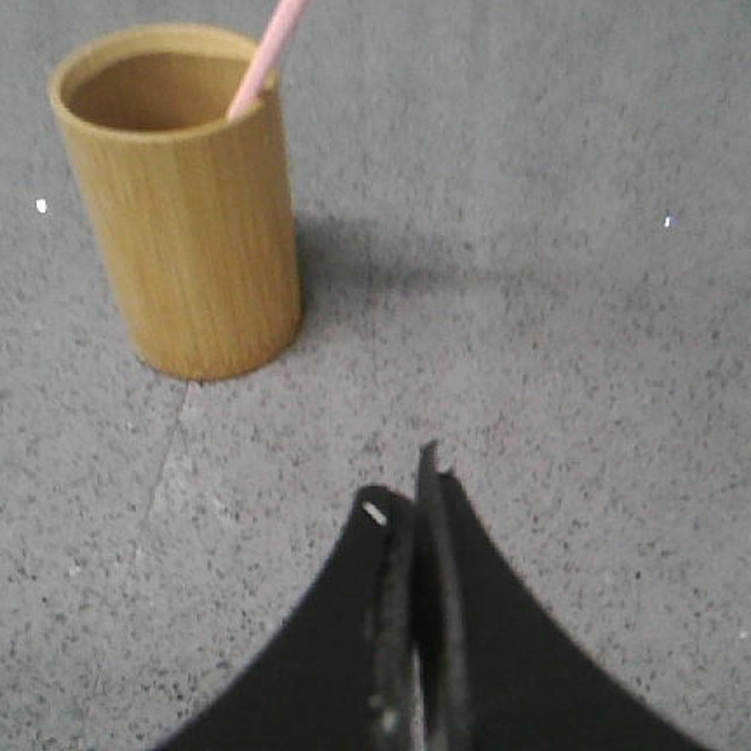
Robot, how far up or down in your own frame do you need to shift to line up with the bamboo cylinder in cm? 0.7 up
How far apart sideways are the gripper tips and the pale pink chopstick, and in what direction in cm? 5.2 left
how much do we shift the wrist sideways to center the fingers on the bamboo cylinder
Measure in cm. 8.0 left
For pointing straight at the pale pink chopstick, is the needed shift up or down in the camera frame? up
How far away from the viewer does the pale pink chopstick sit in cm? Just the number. 30.0
